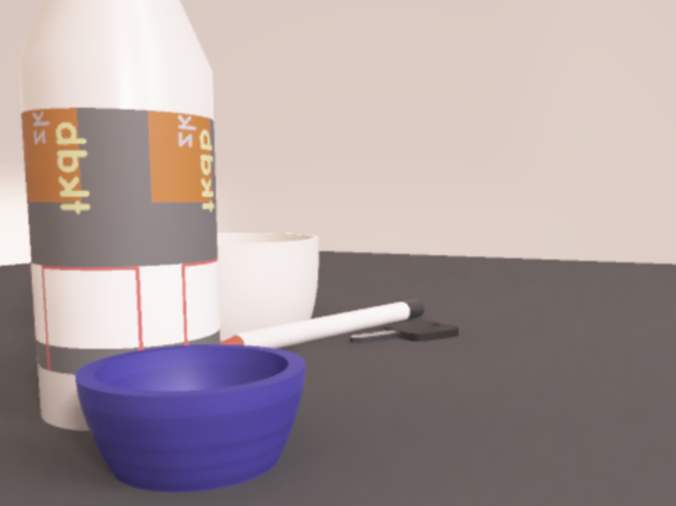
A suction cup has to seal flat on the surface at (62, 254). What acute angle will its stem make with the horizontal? 0°.
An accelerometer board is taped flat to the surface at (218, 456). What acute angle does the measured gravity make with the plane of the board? 20°.
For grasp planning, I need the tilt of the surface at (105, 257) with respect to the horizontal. 90°.
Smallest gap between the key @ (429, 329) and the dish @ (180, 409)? 11 cm.
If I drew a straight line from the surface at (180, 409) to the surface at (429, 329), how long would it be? 18 cm.
